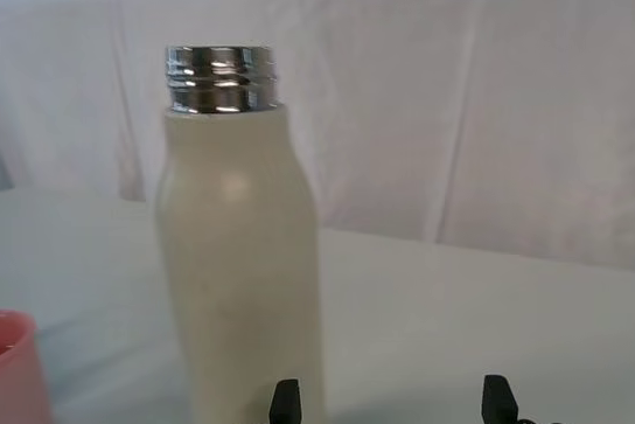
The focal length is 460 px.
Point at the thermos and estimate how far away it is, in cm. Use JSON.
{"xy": [235, 272], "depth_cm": 18.7}
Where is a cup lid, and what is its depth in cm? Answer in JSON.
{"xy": [18, 398], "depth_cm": 23.6}
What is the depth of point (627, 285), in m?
0.483
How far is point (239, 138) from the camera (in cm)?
17.9
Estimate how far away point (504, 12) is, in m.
0.492
